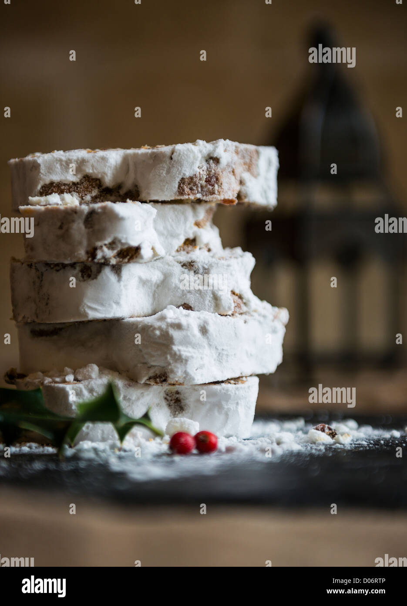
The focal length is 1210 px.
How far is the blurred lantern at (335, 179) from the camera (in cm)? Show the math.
Opposite edges: (317, 22), (359, 367)
Real span: about 21.0 cm
Span in the image = sqrt((359 - 317)^2 + (367 - 22)^2) = 348 px
Depth = focal length * real span / span in the image = 1210 * 21.0 / 348 = 73.0 cm
